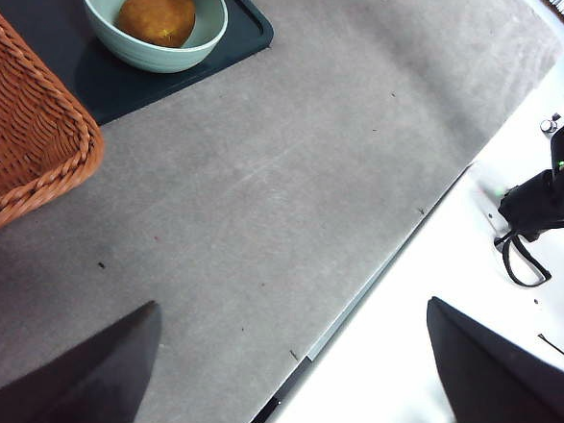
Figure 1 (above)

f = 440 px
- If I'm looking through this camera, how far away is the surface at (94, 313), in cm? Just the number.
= 30.3
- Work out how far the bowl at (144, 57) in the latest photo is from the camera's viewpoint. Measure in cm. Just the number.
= 36.7
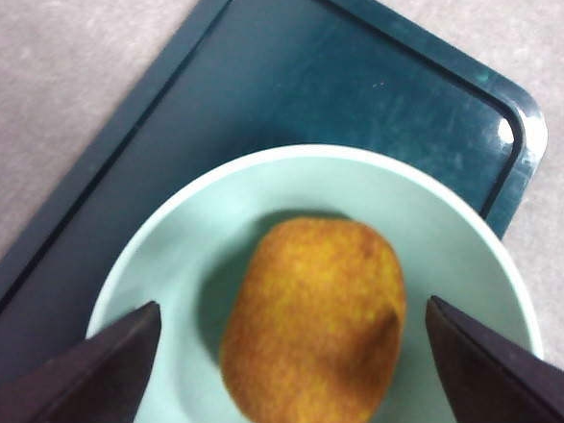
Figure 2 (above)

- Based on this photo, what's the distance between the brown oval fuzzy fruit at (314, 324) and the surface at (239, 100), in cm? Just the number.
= 10.9
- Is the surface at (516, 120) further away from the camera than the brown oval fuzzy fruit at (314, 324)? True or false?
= True
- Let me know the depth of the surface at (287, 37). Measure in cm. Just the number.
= 19.9
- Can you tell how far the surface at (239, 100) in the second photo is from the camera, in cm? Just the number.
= 19.1
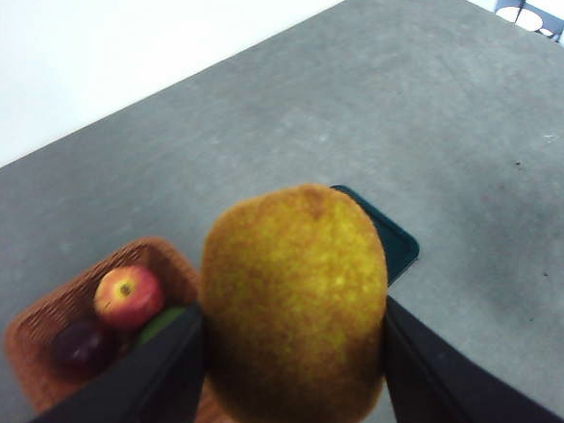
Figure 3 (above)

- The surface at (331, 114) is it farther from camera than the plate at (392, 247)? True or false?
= True
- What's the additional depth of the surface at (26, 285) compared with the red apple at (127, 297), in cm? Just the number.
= 9.8
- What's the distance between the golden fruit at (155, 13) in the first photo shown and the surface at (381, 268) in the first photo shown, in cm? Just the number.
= 30.7
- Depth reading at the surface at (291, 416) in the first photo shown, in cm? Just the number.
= 32.4
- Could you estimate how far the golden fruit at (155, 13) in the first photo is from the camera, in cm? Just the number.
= 37.3
